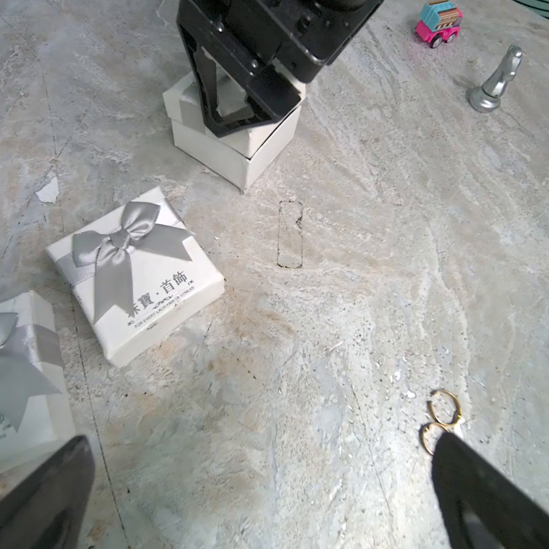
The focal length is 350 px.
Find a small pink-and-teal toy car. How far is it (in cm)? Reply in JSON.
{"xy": [440, 22], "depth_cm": 36.4}
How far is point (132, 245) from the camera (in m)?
0.202
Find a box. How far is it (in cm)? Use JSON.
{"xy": [143, 278], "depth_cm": 19.5}
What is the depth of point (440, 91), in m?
0.357
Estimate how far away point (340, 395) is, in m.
0.218
